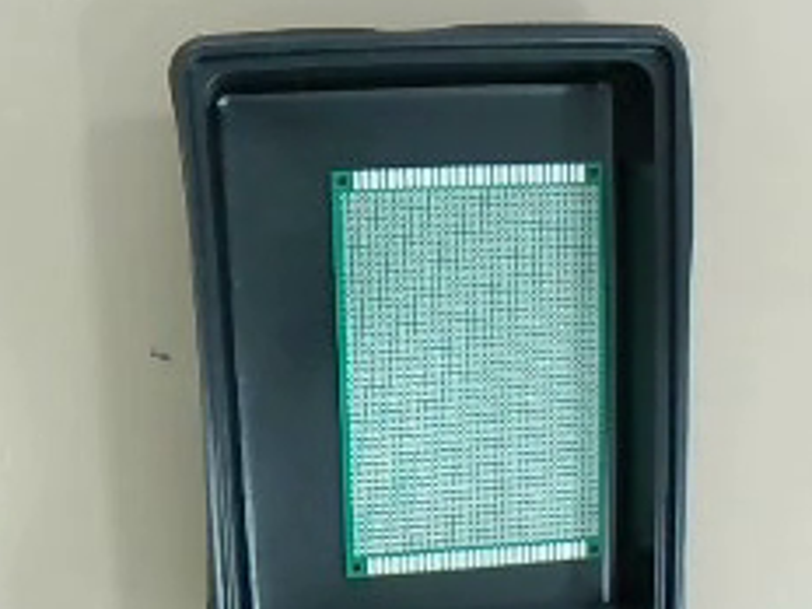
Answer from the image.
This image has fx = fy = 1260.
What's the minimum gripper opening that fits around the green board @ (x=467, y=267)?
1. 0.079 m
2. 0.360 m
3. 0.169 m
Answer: 1. 0.079 m
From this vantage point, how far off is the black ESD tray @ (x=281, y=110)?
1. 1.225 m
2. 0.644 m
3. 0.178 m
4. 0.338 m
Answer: 4. 0.338 m
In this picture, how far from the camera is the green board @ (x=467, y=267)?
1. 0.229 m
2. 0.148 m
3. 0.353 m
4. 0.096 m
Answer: 3. 0.353 m
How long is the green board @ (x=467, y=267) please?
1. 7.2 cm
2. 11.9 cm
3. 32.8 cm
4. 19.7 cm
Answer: 2. 11.9 cm
